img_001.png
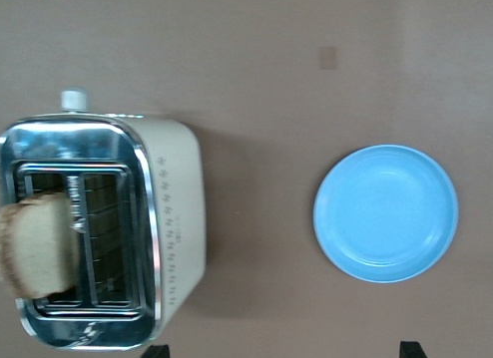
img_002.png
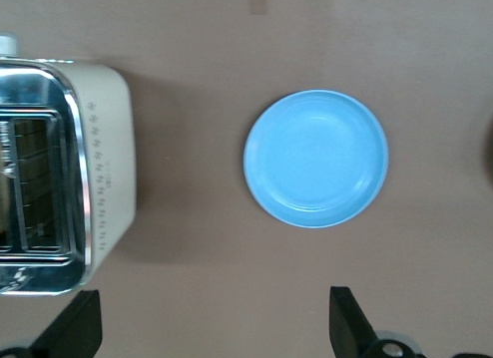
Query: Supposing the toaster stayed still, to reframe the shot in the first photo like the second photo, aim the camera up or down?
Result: down
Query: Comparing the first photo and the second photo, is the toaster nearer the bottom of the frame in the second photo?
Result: no
